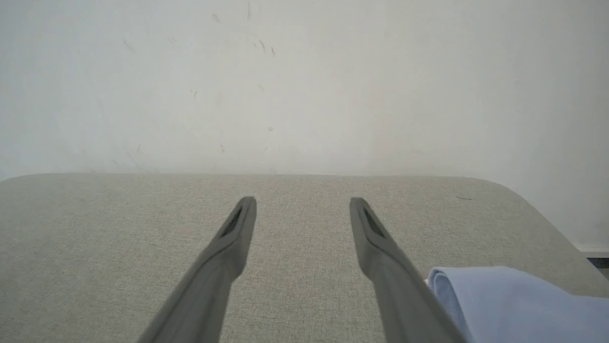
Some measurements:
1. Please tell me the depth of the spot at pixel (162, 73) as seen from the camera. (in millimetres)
513 millimetres
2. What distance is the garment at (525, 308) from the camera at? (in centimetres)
16.3 centimetres
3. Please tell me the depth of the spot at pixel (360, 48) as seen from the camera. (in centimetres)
44.5 centimetres
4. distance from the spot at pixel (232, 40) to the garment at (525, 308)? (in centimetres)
54.0 centimetres
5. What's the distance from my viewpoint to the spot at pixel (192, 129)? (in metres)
0.577 metres
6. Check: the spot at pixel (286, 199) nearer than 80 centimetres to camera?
yes
